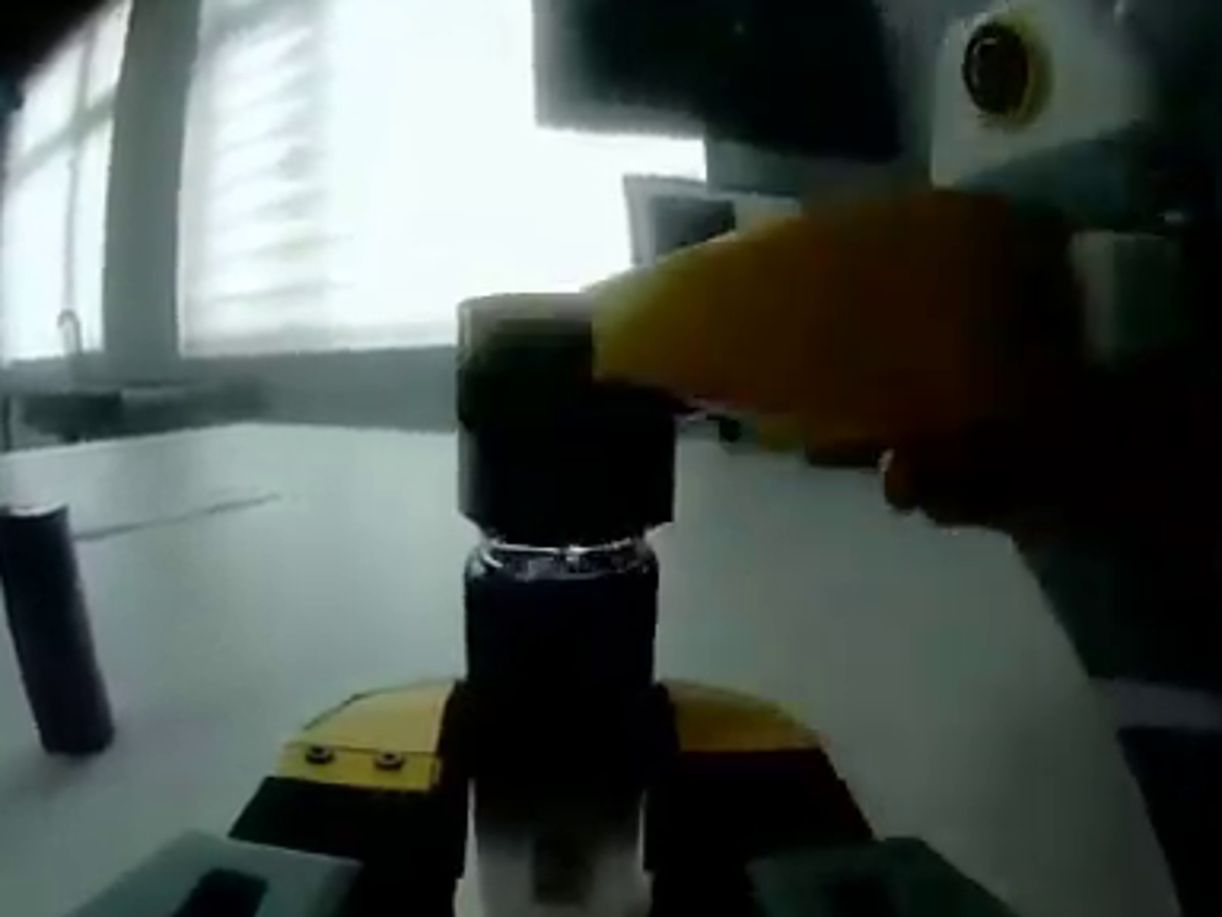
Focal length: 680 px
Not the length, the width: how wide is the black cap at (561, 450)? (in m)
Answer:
0.03 m.
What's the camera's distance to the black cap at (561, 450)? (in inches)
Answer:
4 in.
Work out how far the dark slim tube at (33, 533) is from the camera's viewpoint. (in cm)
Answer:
16 cm.
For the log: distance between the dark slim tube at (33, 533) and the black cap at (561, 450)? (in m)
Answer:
0.16 m.
